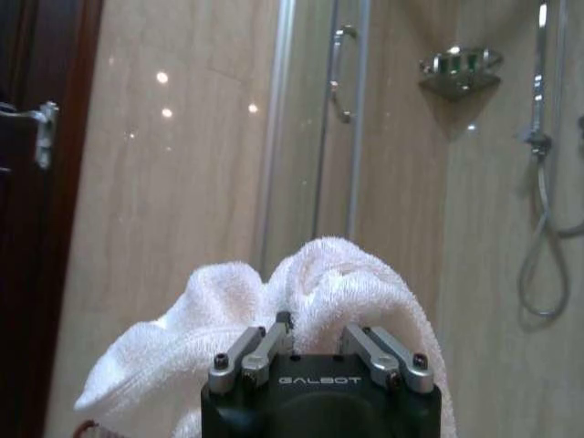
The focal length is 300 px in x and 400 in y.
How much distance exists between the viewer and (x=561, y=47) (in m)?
0.992

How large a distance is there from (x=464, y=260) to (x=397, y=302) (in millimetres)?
1192

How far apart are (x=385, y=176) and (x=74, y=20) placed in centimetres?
110.8

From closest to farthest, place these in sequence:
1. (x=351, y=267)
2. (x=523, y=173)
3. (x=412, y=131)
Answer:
1. (x=351, y=267)
2. (x=523, y=173)
3. (x=412, y=131)

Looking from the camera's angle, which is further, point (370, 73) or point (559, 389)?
point (370, 73)

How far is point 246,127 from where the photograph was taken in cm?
98.0

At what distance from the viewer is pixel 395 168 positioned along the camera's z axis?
122.3 centimetres

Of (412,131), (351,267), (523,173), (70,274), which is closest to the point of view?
(351,267)

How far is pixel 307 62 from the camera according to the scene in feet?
3.426

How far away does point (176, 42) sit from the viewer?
2.974 ft

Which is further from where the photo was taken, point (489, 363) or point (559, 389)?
point (489, 363)

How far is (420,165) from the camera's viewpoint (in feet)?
4.186

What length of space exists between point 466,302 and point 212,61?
114.1 centimetres

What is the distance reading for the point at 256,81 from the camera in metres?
0.997

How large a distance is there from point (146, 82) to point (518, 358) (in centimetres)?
134.5

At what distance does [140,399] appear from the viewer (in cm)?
19.1

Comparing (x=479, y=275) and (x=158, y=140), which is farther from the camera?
(x=479, y=275)

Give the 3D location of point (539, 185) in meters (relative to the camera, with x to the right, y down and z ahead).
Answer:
(0.811, -0.099, 0.991)

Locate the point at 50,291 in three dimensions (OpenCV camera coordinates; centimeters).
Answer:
(-62.2, 12.6, 75.7)

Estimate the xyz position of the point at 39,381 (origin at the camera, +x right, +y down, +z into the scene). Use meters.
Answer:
(-0.638, 0.292, 0.745)

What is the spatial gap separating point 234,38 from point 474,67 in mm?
950

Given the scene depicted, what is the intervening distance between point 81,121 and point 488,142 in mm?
1396

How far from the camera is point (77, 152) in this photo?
784 mm
